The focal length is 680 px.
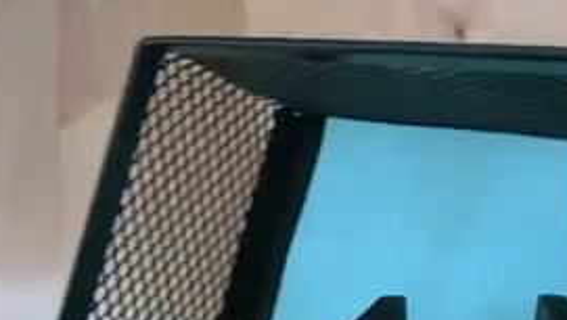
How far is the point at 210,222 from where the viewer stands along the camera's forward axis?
6.30 inches

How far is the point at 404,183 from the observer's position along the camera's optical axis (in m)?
0.151

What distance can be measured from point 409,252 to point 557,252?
0.110 feet

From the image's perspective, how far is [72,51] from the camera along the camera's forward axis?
0.897 feet

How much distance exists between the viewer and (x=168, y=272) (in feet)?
0.502

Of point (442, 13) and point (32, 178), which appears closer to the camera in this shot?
point (442, 13)

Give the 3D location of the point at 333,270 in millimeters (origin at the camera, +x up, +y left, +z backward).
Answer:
(-26, -12, -157)

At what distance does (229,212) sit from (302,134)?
2.8cm

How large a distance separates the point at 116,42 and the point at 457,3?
0.136m

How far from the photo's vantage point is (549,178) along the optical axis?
0.422ft

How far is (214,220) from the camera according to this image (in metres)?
0.161

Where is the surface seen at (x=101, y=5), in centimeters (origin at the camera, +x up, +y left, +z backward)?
(5.6, 6.5, -26.8)

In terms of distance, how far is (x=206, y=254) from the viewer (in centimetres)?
16.0

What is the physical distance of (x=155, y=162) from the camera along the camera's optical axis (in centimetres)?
15.0

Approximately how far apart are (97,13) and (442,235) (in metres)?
0.177

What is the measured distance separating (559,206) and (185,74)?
8.4 cm

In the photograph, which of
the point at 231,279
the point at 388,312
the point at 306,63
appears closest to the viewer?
the point at 388,312

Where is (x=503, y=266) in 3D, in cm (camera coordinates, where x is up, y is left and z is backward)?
(-2.1, -4.4, -13.0)

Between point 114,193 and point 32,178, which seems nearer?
point 114,193

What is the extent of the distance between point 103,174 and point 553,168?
0.092 meters

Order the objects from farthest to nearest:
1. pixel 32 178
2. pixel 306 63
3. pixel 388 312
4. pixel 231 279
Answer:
1. pixel 32 178
2. pixel 231 279
3. pixel 306 63
4. pixel 388 312

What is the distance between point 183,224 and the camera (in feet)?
0.509

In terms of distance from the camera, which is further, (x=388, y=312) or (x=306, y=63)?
(x=306, y=63)
